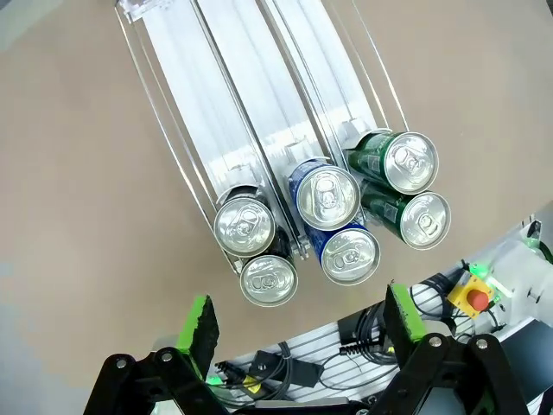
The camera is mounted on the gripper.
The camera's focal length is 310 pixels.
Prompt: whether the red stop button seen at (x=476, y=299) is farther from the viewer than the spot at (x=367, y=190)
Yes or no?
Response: yes

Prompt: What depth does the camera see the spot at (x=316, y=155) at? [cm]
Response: The spot at (x=316, y=155) sits about 36.6 cm away.

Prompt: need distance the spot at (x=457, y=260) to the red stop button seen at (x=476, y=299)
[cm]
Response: Roughly 15.1 cm.

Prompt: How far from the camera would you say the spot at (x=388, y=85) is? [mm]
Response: Close to 357 mm.

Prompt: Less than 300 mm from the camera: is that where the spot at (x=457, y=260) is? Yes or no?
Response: no

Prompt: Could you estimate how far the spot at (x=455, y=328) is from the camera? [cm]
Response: Estimated at 55.7 cm.

